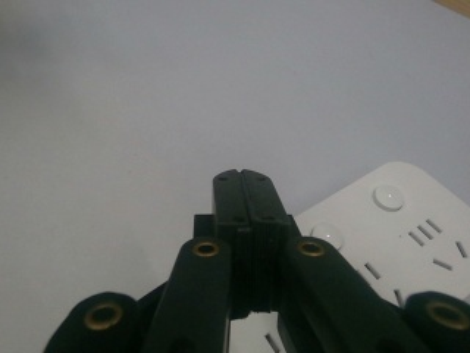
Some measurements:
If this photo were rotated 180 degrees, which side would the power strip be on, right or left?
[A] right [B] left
B
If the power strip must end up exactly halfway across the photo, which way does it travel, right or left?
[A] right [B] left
B
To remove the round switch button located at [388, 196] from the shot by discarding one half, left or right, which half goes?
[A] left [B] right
B
